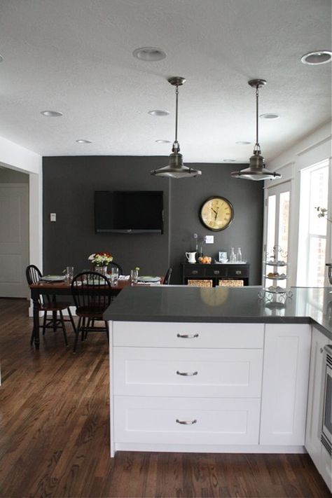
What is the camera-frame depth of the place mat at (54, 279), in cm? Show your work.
Edges: (41, 278), (65, 279)
Physical span parallel to the image plane ≈ 30.0 cm
Span in pixels = √((65 - 41)² + (279 - 278)²) = 24 px
Focal length ≈ 380 px
Distance from the camera = focal length · physical span / span in pixels = 380 · 30.0 / 24 = 475.0 cm
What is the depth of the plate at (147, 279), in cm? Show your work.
Edges: (137, 279), (160, 279)
Physical span parallel to the image plane ≈ 28.2 cm
Span in pixels = 160 - 137 = 23 px
Distance from the camera = focal length · physical span / span in pixels = 380 · 28.2 / 23 = 465.9 cm
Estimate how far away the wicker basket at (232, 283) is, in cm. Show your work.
Edges: (218, 282), (244, 283)
Physical span parallel to the image plane ≈ 40.3 cm
Span in pixels = √((244 - 218)² + (283 - 282)²) = 26 px
Distance from the camera = focal length · physical span / span in pixels = 380 · 40.3 / 26 = 589.0 cm
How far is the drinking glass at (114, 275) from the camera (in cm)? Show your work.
Edges: (114, 266), (114, 285)
Physical span parallel to the image plane ≈ 23.3 cm
Span in pixels = 285 - 266 = 19 px
Distance from the camera = focal length · physical span / span in pixels = 380 · 23.3 / 19 = 466.0 cm
